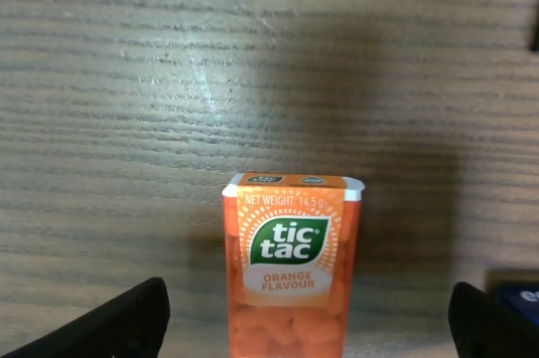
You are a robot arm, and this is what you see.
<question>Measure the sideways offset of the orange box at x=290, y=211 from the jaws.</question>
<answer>left by 0.003 m</answer>
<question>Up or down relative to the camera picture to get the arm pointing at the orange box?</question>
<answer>up</answer>
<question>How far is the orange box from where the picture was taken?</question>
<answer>approximately 0.085 m</answer>
